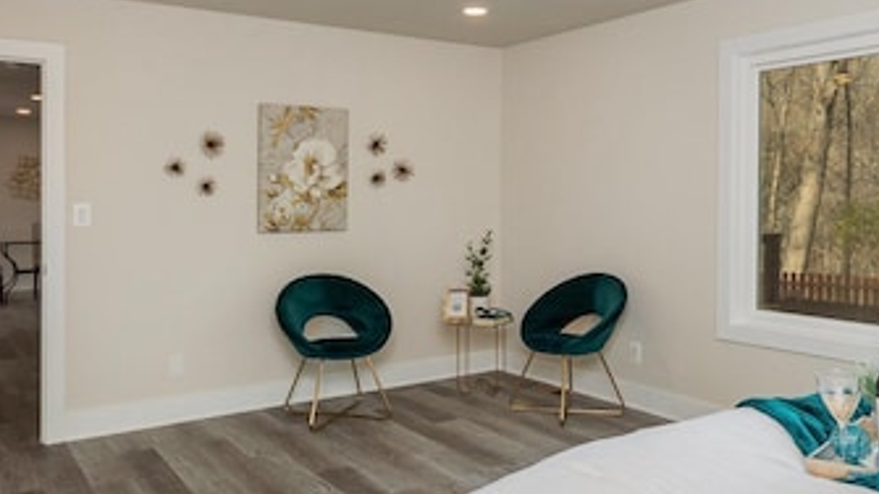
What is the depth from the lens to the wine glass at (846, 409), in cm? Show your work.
Edges: (837, 368), (854, 465)
True span across the line of sight ≈ 23.3 cm
Apparent span = √((854 - 837)² + (465 - 368)²) = 98 px
Focal length ≈ 760 px
Distance from the camera = focal length × true span / apparent span = 760 × 23.3 / 98 = 180.7 cm
